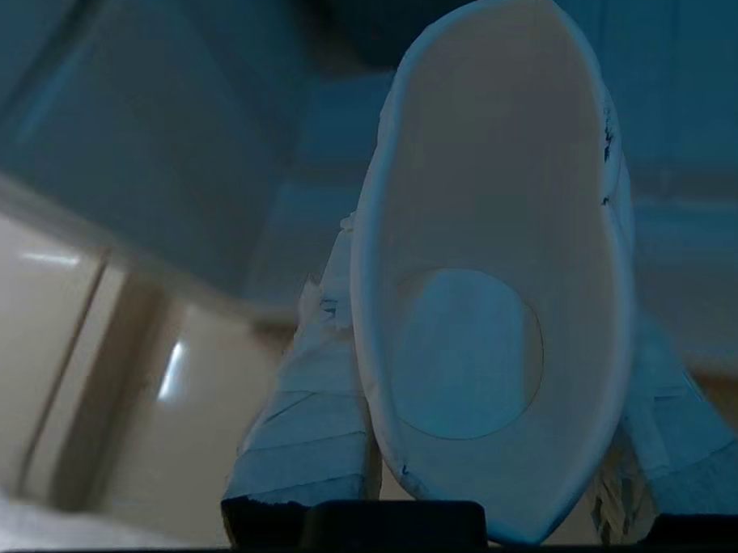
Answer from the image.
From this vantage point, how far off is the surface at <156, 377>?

30.8 cm.

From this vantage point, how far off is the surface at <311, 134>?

26.1 cm.

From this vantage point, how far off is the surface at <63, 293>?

34.6 cm.

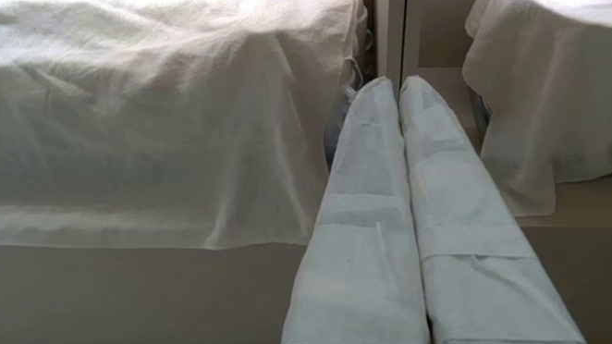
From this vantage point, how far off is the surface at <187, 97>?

76.2 cm.

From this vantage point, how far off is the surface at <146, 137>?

79.2 cm.

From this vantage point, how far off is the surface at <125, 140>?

79.7 cm.

